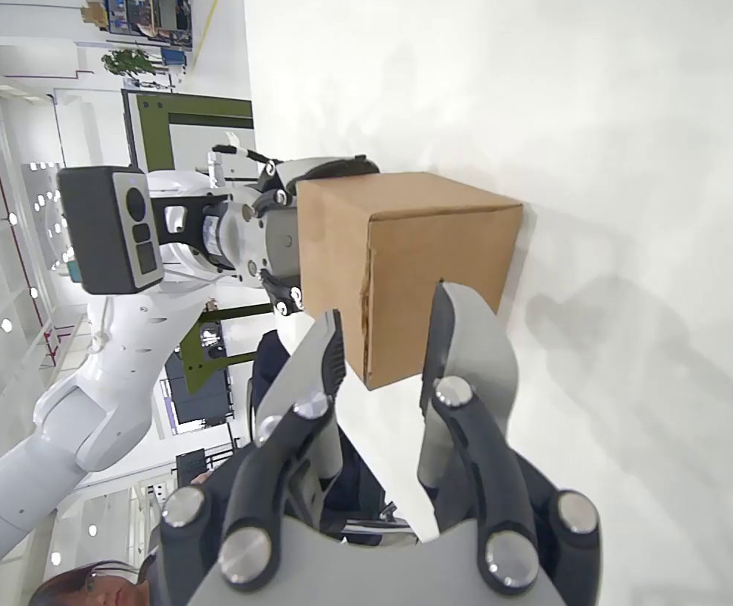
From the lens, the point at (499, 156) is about 17.4 centimeters away.
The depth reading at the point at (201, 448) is 572.6 centimeters.
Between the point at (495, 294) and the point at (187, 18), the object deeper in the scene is the point at (187, 18).
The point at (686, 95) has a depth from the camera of 10.0 centimeters.
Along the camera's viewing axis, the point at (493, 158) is 17.7 centimeters out.
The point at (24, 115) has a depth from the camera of 536.6 centimeters.
